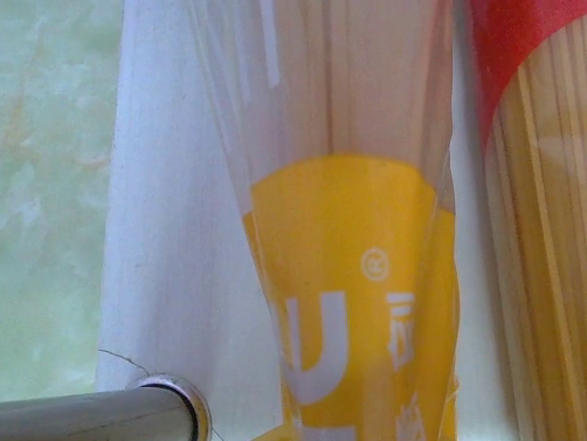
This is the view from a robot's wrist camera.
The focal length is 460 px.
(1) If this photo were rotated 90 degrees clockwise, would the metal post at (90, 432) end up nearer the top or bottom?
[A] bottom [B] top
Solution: B
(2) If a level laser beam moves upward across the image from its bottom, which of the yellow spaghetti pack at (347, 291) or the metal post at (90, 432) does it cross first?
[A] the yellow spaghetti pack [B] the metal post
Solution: B
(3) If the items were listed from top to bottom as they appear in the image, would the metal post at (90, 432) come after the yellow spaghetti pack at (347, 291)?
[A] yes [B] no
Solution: A
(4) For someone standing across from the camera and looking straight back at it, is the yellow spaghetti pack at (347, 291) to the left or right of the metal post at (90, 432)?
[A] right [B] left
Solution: B
